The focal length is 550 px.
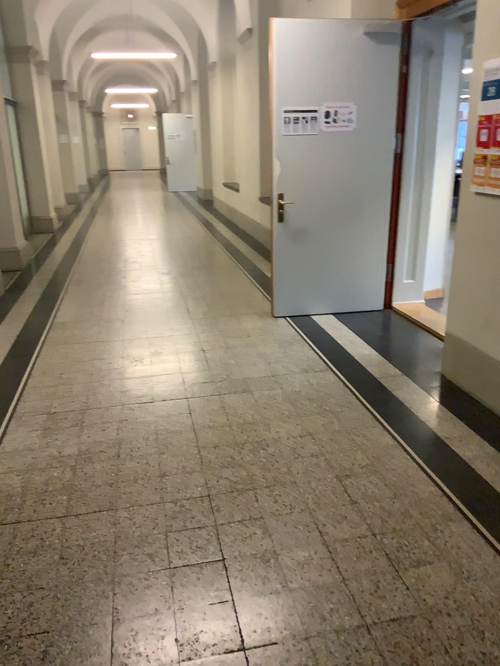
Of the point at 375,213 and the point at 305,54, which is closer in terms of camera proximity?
the point at 305,54

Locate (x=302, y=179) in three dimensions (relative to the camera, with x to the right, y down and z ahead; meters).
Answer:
(0.44, -1.20, 4.54)

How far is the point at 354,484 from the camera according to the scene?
250 cm

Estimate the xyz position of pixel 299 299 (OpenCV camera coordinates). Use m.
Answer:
(0.45, -0.23, 4.88)

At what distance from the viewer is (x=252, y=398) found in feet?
11.1

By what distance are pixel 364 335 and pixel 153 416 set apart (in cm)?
196

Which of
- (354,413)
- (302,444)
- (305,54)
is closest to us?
(302,444)

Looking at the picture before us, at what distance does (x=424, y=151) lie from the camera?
15.4ft

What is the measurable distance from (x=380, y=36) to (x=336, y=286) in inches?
78.9

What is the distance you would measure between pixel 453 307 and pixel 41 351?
2.95 metres

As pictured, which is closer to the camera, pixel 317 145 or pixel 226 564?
pixel 226 564

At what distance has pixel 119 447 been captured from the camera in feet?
9.30

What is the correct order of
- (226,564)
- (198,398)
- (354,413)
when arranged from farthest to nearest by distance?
(198,398) > (354,413) > (226,564)

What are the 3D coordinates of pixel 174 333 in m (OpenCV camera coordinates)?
(-0.61, 0.06, 4.50)

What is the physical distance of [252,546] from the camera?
2123mm

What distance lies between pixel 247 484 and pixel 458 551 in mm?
919

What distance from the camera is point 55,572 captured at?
2.01 meters

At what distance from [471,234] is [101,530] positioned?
2.54 metres

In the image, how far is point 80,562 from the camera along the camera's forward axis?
2.06 m

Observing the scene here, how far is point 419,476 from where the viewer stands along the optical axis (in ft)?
8.37

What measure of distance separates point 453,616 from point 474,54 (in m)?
2.85

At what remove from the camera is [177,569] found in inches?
79.3

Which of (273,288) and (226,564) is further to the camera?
(273,288)
